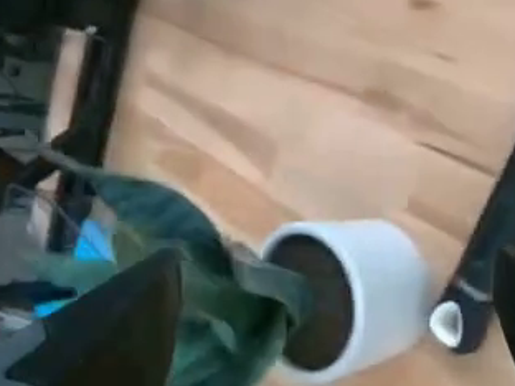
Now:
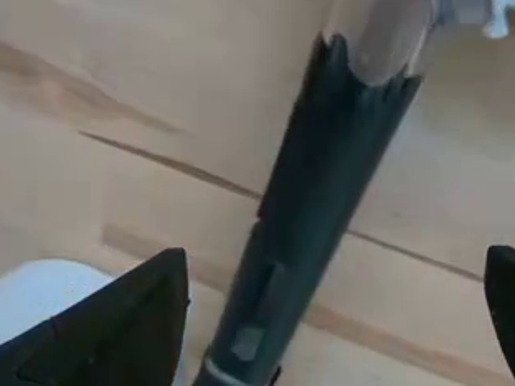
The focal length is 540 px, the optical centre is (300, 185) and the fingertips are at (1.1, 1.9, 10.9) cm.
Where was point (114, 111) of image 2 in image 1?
[434, 128]
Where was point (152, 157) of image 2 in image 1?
[450, 156]
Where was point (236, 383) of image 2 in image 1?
[472, 291]
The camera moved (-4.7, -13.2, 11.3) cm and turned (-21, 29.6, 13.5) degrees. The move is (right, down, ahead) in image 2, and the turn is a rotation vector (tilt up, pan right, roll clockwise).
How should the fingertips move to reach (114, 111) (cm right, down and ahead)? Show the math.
Same point in image 1: (434, 128)
Lens distortion: small
With the camera's turn undone = (434, 128) rotated by (21, -29.6, -13.5) degrees = (100, -95)
Disparity in y = -95 − 111 = -206 px
Pixels from centre = -95 − 185 = -280 px
Depth = (focal length × move down − pixels from centre × move ahead) / disparity = (540 × (-13.2) − (-280) × 11.3) / (-206) = (-7128 − (-3164)) / (-206) = -3964 / (-206) = 19.2 cm
Right of the camera = (x − centre x) × depth / focal length = (114 − 300) × 19.2 / 540 = -6.6 cm
Down from the camera = (y − centre y) × depth / focal length = (111 − 185) × 19.2 / 540 = -2.6 cm
From the fingertips = (right, down, depth) − fingertips = (-6.6, -2.6, 19.2) − (1.1, 1.9, 10.9) = (-7.7, -4.5, 8.3) cm
If I closed now, would that point be between the fingertips? no
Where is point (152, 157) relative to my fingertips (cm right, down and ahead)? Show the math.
Same point in image 1: (450, 156)
Lens distortion: small
With the camera's turn undone = (450, 156) rotated by (21, -29.6, -13.5) degrees = (126, -62)
Disparity in y = -62 − 157 = -219 px
Pixels from centre = -62 − 185 = -247 px
Depth = (focal length × move down − pixels from centre × move ahead) / disparity = (540 × (-13.2) − (-247) × 11.3) / (-219) = (-7128 − (-2791.1)) / (-219) = -4336.9 / (-219) = 19.8 cm
Right of the camera = (x − centre x) × depth / focal length = (152 − 300) × 19.8 / 540 = -5.4 cm
Down from the camera = (y − centre y) × depth / focal length = (157 − 185) × 19.8 / 540 = -1.0 cm
From the fingertips = (right, down, depth) − fingertips = (-5.4, -1.0, 19.8) − (1.1, 1.9, 10.9) = (-6.5, -2.9, 8.9) cm
If I closed now, would that point be between the fingertips? no
